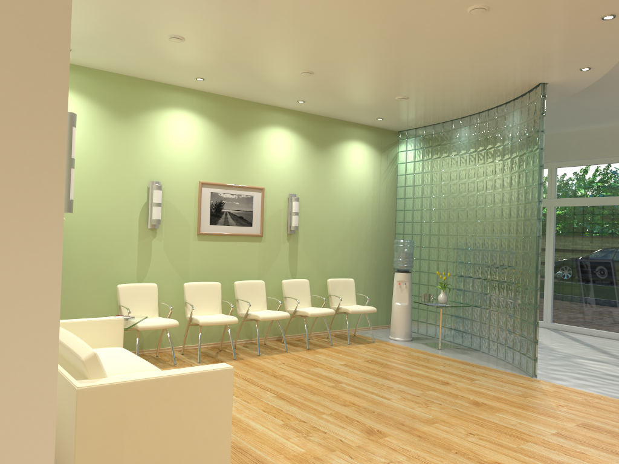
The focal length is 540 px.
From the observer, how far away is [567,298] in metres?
9.44

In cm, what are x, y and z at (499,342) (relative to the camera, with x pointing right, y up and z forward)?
(248, -144, 698)

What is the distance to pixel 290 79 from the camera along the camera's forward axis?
631 centimetres

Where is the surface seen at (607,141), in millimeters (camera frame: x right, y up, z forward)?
(4926, 1502, 8853)

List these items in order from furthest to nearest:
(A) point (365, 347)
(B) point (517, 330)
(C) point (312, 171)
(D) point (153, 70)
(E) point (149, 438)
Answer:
1. (C) point (312, 171)
2. (A) point (365, 347)
3. (B) point (517, 330)
4. (D) point (153, 70)
5. (E) point (149, 438)

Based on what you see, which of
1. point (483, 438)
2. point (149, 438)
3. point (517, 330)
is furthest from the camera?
point (517, 330)

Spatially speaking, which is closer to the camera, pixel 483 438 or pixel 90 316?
pixel 483 438

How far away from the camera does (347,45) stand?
5108 mm

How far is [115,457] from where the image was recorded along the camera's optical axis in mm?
2726

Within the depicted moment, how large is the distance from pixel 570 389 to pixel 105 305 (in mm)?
5237

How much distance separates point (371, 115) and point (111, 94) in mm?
3694

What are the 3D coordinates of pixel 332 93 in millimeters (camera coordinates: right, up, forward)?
(291, 1773, 6882)

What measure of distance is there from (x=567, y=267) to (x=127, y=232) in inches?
291

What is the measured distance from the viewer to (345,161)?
846 centimetres

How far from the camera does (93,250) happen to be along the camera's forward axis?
6178 mm

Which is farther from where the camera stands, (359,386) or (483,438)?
(359,386)

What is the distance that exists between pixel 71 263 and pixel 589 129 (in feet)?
27.2

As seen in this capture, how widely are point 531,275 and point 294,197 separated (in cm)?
333

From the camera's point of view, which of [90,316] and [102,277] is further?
[102,277]

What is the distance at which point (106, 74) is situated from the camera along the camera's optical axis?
20.4ft

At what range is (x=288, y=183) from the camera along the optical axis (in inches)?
308

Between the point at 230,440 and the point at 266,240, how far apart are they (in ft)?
15.1

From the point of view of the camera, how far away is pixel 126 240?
21.0ft
